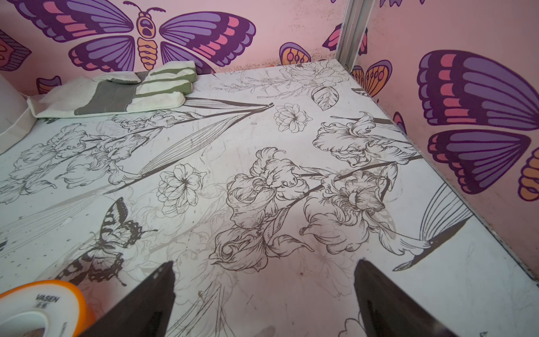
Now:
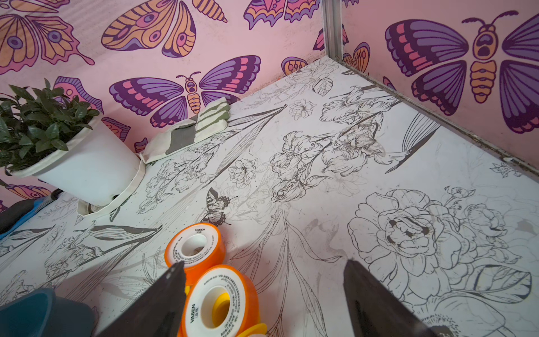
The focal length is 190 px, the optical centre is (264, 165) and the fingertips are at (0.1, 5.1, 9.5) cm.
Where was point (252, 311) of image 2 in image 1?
out of view
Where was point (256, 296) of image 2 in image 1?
out of view
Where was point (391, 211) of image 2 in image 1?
out of view
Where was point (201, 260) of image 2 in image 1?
out of view
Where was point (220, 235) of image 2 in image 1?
[87, 316]
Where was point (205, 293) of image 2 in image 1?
out of view
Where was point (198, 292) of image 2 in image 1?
out of view
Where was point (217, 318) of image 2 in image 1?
out of view
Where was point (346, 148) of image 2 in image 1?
[342, 203]
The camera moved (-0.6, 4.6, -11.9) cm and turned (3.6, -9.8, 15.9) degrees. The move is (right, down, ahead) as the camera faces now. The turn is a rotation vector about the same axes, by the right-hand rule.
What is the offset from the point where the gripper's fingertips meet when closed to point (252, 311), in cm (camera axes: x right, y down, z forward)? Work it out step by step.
In image 1: out of view, so can't triangulate
Depth ~ 17.7 cm
Right of the camera ~ -1.2 cm
Down from the camera ~ 12.8 cm
From the fingertips = (right, down, depth) - fingertips = (-1.2, 12.8, 17.7) - (0.1, 5.1, 9.5) = (-1.3, 7.7, 8.2) cm
If I closed now, would that point be between the fingertips? no
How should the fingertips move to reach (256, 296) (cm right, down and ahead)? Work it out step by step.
In image 1: out of view, so can't triangulate
Depth ~ 19.3 cm
Right of the camera ~ -0.8 cm
Down from the camera ~ 12.5 cm
From the fingertips = (right, down, depth) - fingertips = (-0.8, 12.5, 19.3) - (0.1, 5.1, 9.5) = (-0.9, 7.4, 9.8) cm
If I closed now, would that point be between the fingertips? no
